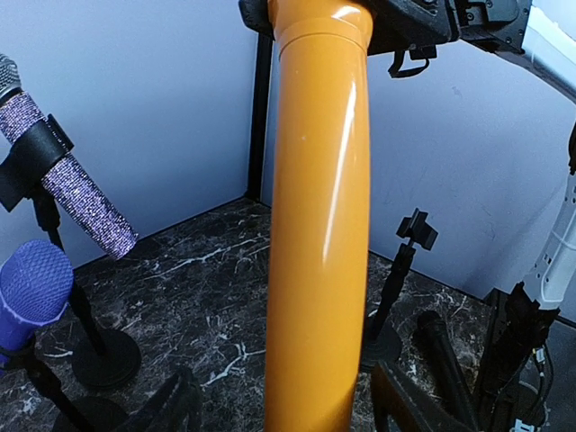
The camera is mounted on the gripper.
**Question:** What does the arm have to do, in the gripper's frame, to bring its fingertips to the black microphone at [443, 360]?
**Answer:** Right 24.2 centimetres; down 26.8 centimetres; forward 20.6 centimetres

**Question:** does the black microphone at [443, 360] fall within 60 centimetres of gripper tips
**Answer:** Yep

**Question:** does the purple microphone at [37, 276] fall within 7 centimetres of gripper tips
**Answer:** Nope

